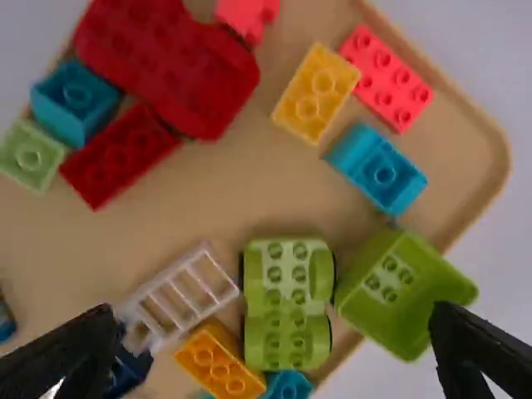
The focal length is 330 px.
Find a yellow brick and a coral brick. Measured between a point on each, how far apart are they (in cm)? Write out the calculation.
Yellow brick: pixel (316, 92), depth ≈ 18.6 cm
Coral brick: pixel (387, 79), depth ≈ 19.9 cm
Difference in the image plane ≈ 4.8 cm
Depth difference = 19.9 − 18.6 = 1.3 cm
Total distance = √(difference in the image plane² + depth difference²) = √(4.8² + 1.3²) = 5.0 cm
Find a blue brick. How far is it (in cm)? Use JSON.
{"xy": [379, 169], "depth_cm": 19.8}
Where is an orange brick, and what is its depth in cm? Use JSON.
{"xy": [217, 362], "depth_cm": 21.9}
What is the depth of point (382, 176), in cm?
20.1
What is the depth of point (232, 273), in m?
0.228
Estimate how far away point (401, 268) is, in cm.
21.1
